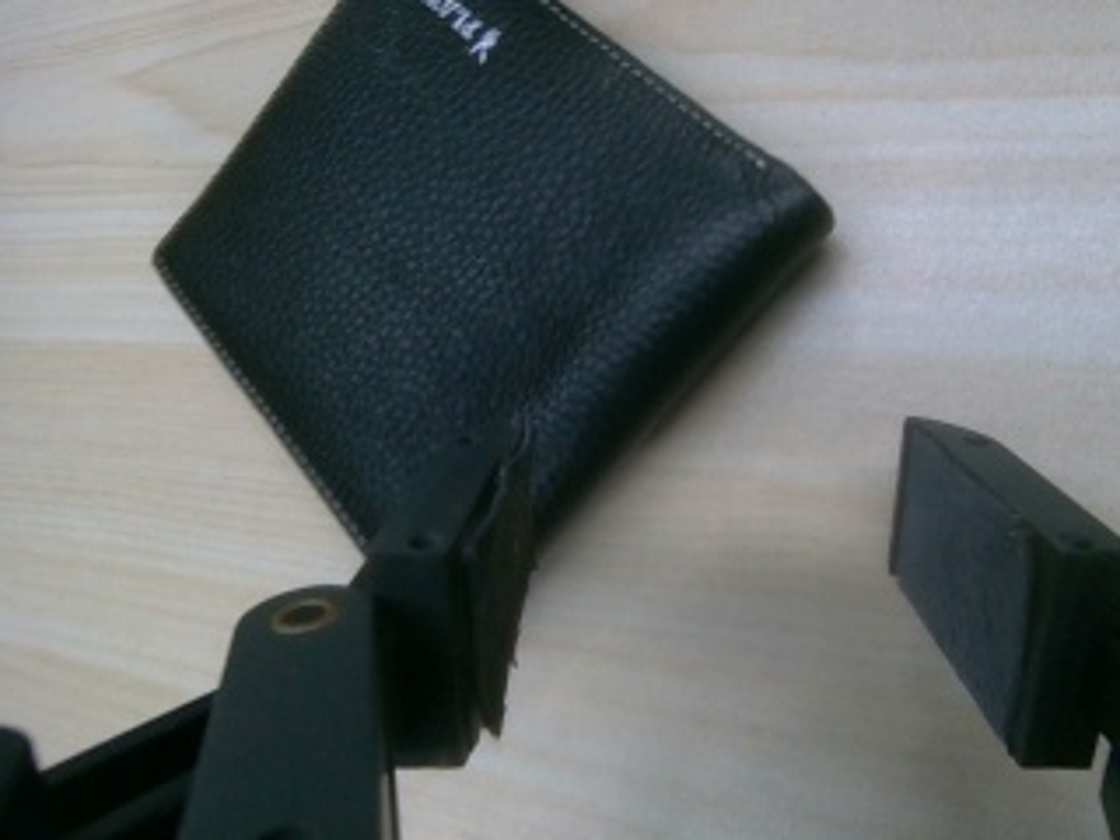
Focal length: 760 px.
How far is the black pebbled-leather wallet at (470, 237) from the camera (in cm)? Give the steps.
Actual size ≈ 9.9 cm
Endpoints: (280, 437), (636, 65)
Apparent size = √((636 − 280)² + (437 − 65)²) = 515 px
Distance = focal length × actual size ÷ apparent size = 760 × 9.9 ÷ 515 = 14.6 cm
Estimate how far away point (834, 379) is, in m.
0.128
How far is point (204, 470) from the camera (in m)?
0.179
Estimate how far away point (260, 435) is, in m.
0.173
